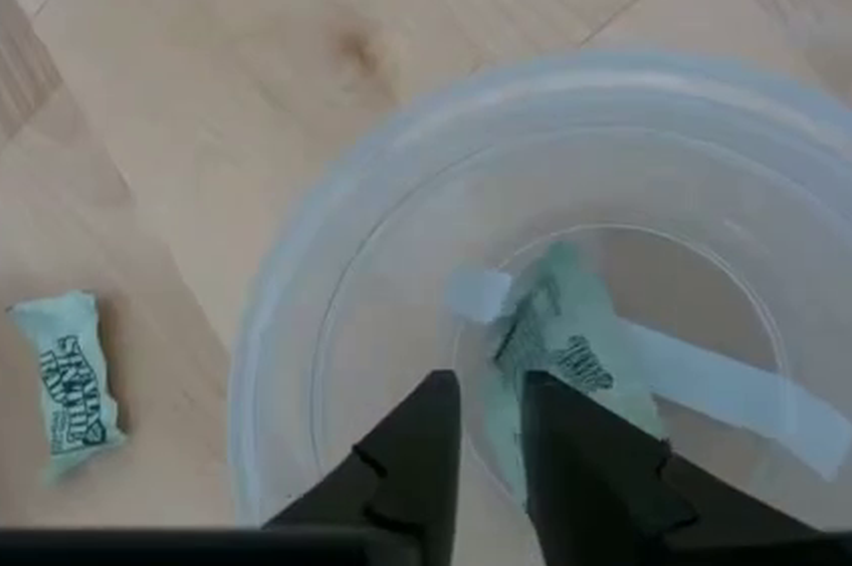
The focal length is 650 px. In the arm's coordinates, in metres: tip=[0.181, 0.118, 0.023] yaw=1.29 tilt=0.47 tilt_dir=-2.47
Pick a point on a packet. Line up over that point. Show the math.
Packet: at (569, 340)
Going straight down, the gripper lands at: (518, 369)
Gap right in the picture: about 0.011 m
Gap up in the picture: about 0.007 m
Picture right, in the arm's axes = (cos(yaw), sin(yaw)) = (cos(1.29), sin(1.29)) = (0.277, 0.961)
Picture up, in the arm's axes = (-sin(yaw), cos(yaw)) = (-0.961, 0.277)
Move = gap right * picture right + gap up * picture up = 0.011 * (0.277, 0.961) + 0.007 * (-0.961, 0.277) = (-0.004, 0.013) m
Goal = tip + move = (0.181, 0.118) + (-0.004, 0.013) = (0.177, 0.131) m
Length of the move = sqrt((-0.004)^2 + 0.013^2) = 0.014 m
Lined up before the move (within 0.02 m)? 0.014 < 0.02, so yes
